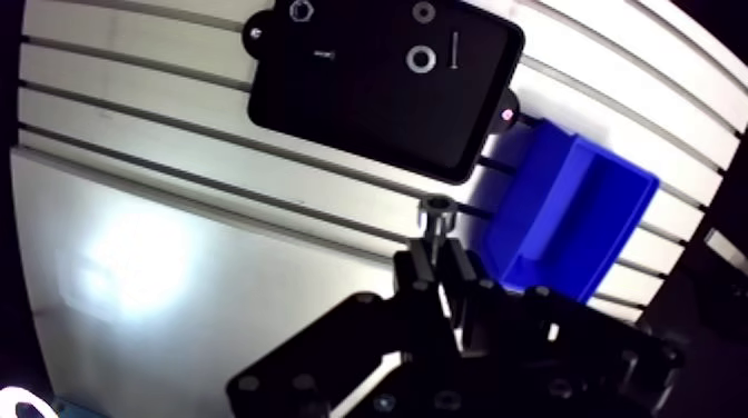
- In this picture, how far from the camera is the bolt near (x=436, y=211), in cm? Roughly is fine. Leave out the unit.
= 16
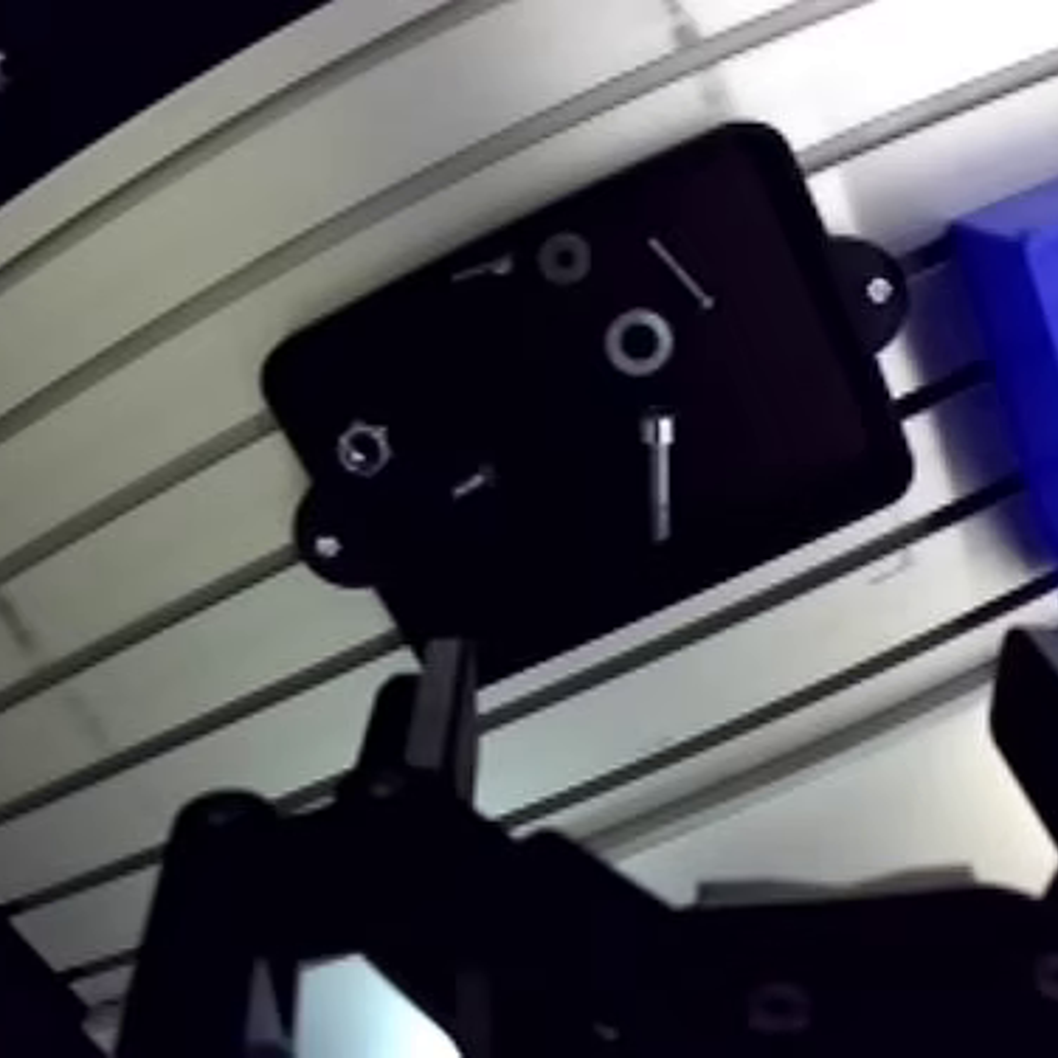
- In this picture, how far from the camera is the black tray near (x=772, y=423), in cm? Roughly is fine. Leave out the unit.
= 39
